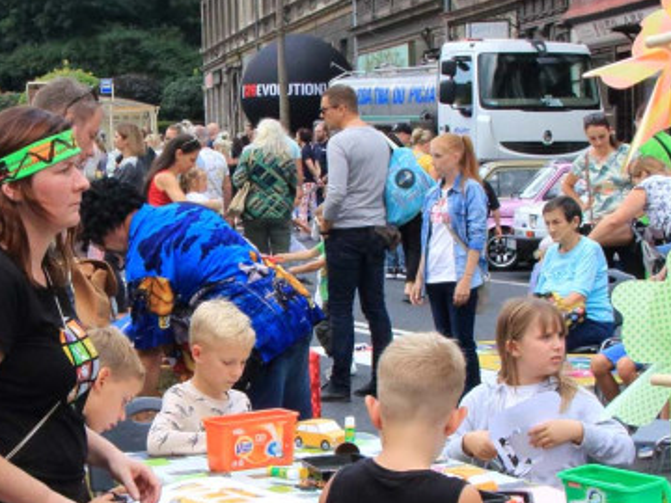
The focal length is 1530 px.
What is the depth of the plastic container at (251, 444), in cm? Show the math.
Edge pixels: (205, 445), (296, 436)
Actual span ≈ 30.2 cm
Apparent span = √((296 - 205)² + (445 - 436)²) = 91 px
Depth = focal length · actual span / apparent span = 1530 · 30.2 / 91 = 507.8 cm
